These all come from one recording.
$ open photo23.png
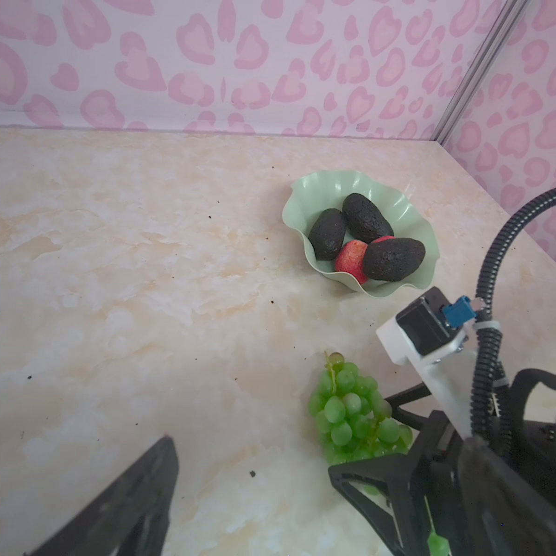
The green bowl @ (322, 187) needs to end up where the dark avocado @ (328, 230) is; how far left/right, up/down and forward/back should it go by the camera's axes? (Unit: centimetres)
right: 0.7, then down: 6.7, then back: 5.4

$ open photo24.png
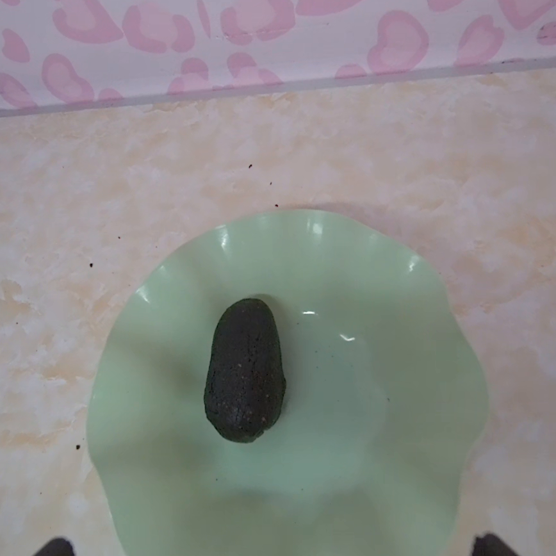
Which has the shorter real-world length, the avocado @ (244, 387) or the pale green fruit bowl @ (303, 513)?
avocado

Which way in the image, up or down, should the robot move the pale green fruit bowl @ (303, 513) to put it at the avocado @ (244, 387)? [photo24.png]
up

